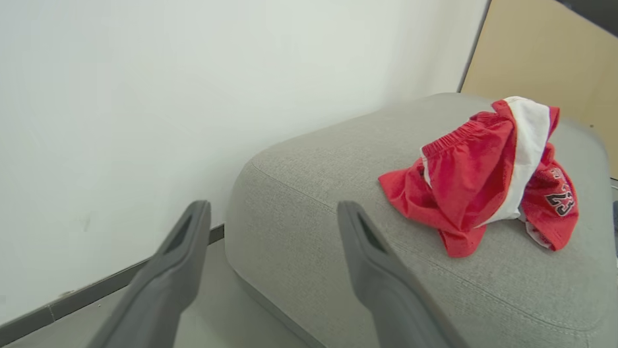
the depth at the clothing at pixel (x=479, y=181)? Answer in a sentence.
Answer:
From the viewpoint of this photo, the clothing at pixel (x=479, y=181) is 0.377 m away.
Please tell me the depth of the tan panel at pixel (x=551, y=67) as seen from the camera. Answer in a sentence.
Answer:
The range from the camera to the tan panel at pixel (x=551, y=67) is 1.764 m.
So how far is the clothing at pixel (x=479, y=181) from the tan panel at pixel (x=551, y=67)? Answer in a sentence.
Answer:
The estimated distance from the tan panel at pixel (x=551, y=67) to the clothing at pixel (x=479, y=181) is 1.846 m.
